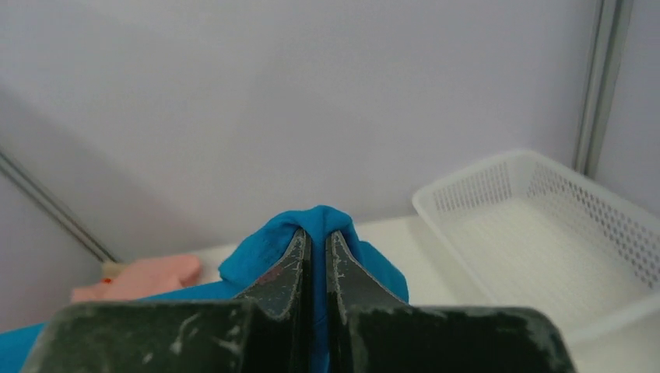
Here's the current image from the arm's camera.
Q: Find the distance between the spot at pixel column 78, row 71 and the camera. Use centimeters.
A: 62.1 cm
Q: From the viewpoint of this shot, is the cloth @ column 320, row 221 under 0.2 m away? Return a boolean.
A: True
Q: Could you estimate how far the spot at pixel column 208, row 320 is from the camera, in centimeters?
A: 3.3 cm
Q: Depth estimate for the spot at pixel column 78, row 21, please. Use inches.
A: 22.3 in
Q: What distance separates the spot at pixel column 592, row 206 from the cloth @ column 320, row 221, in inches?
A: 24.2 in
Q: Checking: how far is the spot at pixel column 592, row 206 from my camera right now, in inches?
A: 22.0 in
